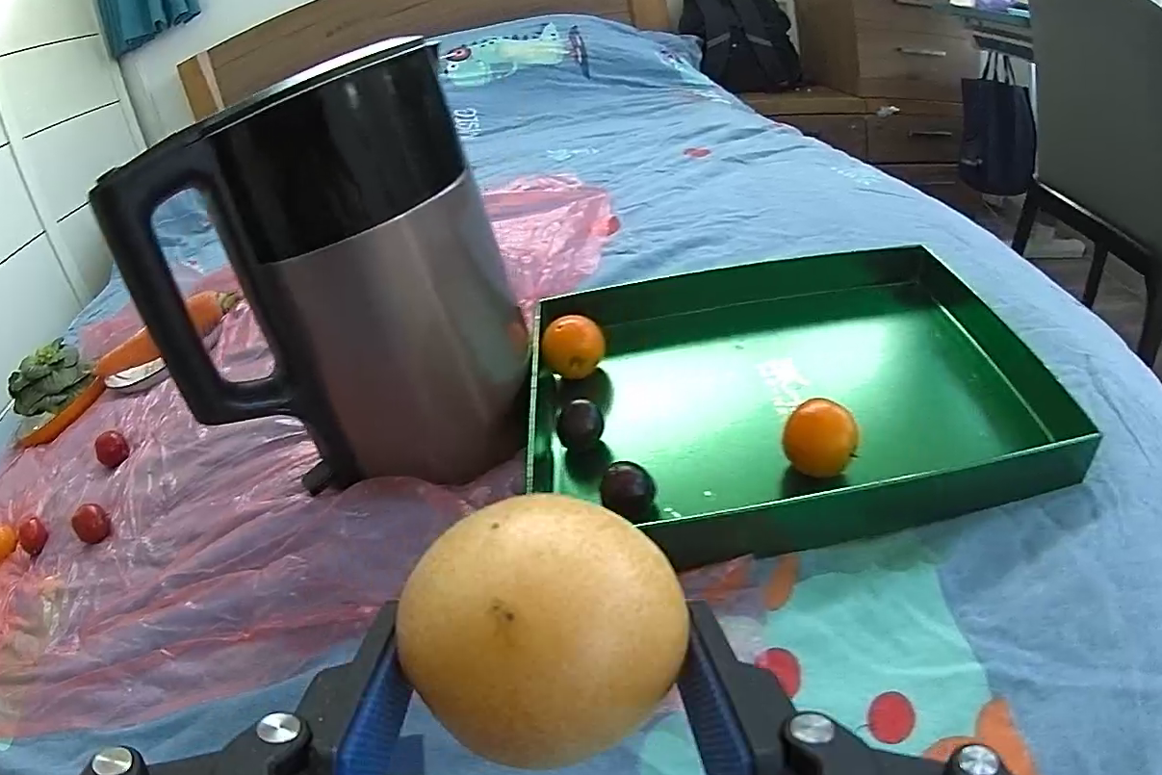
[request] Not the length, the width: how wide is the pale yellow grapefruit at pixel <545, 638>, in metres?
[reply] Side to side, the width of the pale yellow grapefruit at pixel <545, 638> is about 0.048 m.
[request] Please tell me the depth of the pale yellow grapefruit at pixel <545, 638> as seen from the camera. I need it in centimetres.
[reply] The camera is separated from the pale yellow grapefruit at pixel <545, 638> by 8.5 cm.
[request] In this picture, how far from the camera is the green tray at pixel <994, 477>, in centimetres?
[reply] From the lens, the green tray at pixel <994, 477> is about 21.6 cm away.
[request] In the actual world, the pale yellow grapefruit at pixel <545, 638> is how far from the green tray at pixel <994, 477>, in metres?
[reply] The 3D distance between the pale yellow grapefruit at pixel <545, 638> and the green tray at pixel <994, 477> comes to 0.246 m.
